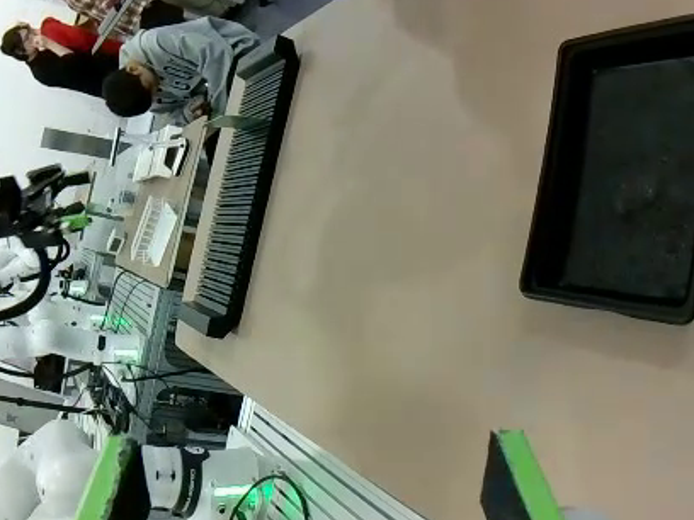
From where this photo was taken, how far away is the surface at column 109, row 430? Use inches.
85.1 in
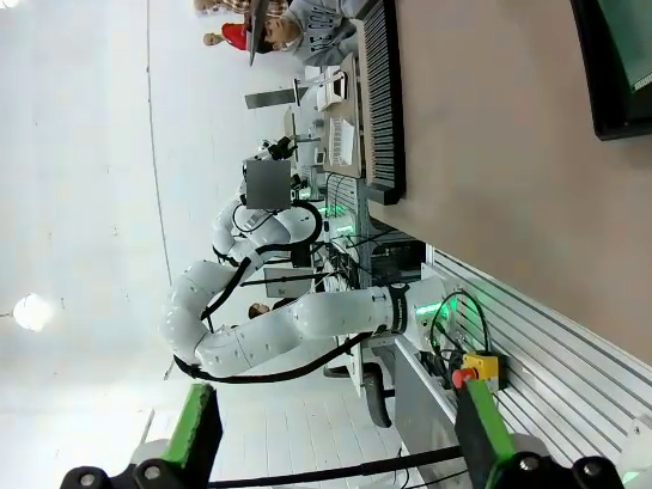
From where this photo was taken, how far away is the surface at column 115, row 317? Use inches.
214.8 in
